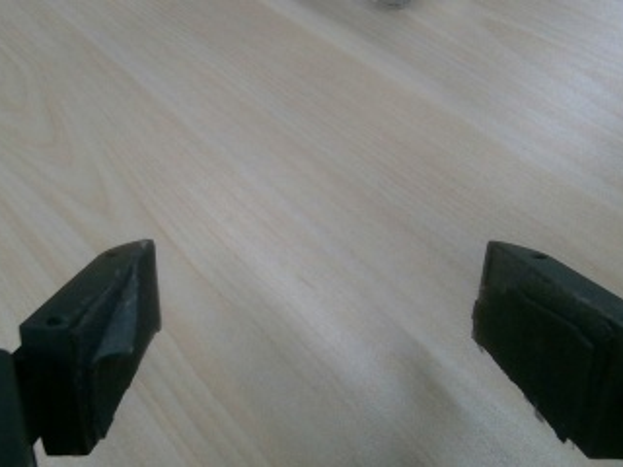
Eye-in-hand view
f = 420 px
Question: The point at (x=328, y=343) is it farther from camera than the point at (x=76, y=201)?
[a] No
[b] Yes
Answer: a

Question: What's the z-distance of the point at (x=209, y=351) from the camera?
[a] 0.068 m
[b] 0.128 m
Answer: b

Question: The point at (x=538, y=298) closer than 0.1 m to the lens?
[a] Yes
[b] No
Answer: a

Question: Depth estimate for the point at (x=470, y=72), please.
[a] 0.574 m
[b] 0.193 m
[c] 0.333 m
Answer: b

